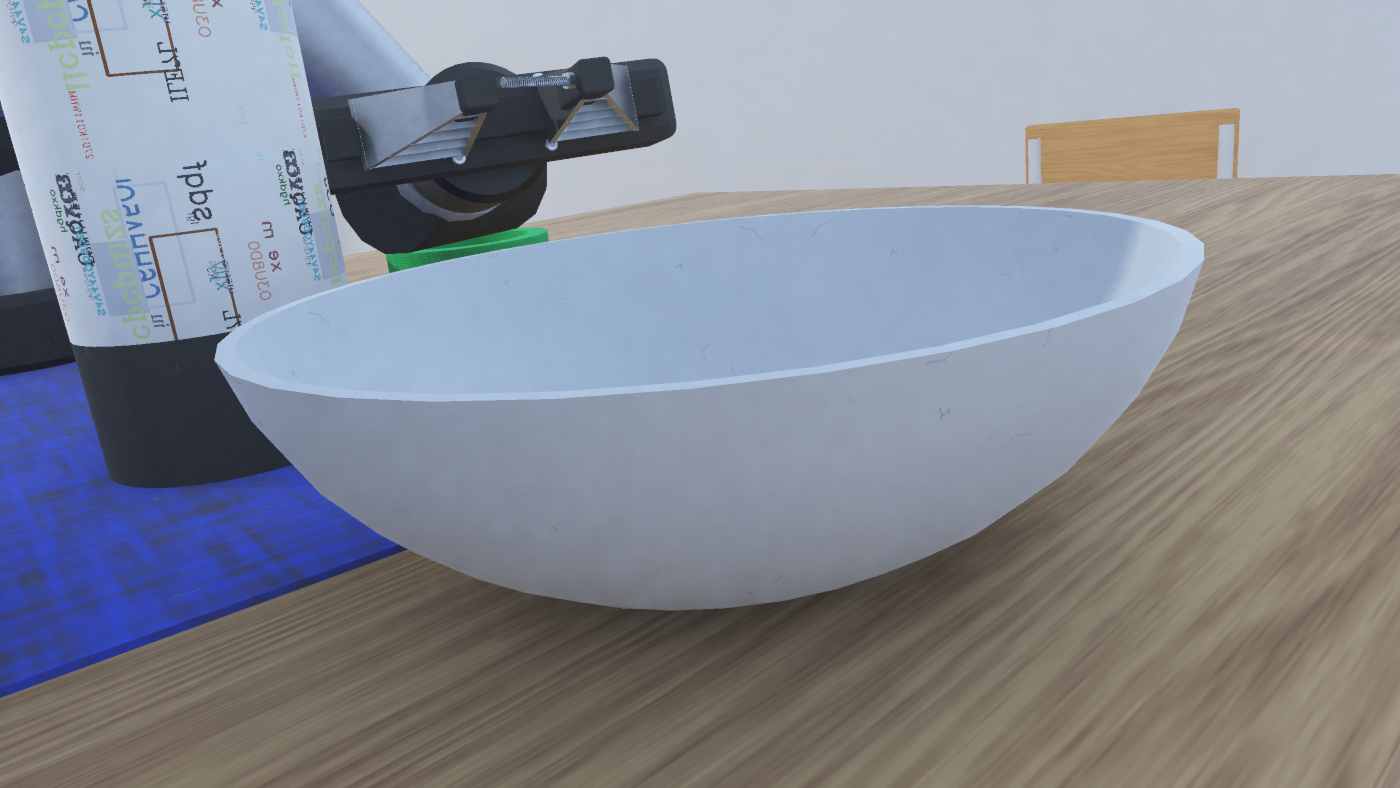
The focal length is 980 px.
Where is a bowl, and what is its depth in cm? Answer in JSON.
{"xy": [727, 447], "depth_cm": 11.3}
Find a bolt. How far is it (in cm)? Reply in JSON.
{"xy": [564, 80], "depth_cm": 29.5}
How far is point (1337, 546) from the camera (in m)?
0.170
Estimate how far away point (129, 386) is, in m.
0.259
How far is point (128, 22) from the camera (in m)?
0.236
